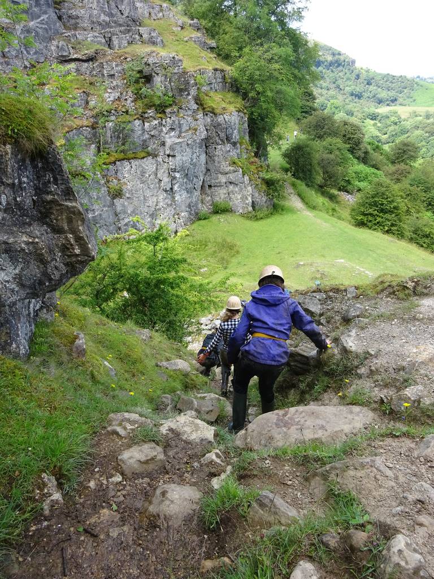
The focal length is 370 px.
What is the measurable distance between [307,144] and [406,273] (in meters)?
18.8

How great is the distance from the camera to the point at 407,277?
7.74 metres

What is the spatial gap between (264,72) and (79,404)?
94.8 ft

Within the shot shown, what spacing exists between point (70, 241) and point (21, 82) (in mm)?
2067

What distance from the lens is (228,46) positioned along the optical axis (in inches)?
1228

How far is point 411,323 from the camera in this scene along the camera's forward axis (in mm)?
5723

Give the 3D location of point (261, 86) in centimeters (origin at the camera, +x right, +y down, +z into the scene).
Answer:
(324, -1486, 2677)

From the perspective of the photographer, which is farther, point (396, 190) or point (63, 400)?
point (396, 190)

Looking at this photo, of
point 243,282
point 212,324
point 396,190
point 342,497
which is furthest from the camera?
point 396,190

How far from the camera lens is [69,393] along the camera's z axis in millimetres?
3748

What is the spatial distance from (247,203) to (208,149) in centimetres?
455

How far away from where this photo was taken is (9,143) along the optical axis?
10.8 ft

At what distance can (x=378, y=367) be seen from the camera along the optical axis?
186 inches

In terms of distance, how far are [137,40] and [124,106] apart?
7044 mm

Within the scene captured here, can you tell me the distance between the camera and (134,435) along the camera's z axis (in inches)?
136

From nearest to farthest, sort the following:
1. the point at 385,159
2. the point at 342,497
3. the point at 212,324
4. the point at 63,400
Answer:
1. the point at 342,497
2. the point at 63,400
3. the point at 212,324
4. the point at 385,159

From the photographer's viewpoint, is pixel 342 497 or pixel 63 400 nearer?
pixel 342 497

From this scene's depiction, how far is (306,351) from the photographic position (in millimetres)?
5676

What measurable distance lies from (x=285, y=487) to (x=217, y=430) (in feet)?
4.45

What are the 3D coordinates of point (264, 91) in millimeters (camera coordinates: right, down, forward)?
(3517, -14547, 26953)

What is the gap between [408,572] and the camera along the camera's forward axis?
6.19ft

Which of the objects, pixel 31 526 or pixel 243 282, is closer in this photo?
pixel 31 526

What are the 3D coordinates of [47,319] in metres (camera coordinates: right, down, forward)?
(-2.22, 0.39, 4.78)
